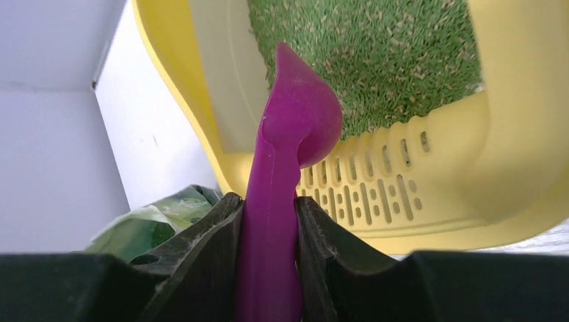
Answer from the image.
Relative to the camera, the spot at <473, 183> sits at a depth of 15.0 cm.
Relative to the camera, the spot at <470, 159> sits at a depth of 15.0 cm.
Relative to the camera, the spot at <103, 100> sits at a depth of 79.8 cm.
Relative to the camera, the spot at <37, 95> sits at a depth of 79.7 cm.
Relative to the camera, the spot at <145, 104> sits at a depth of 61.9 cm.
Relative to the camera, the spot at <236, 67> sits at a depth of 33.9 cm.
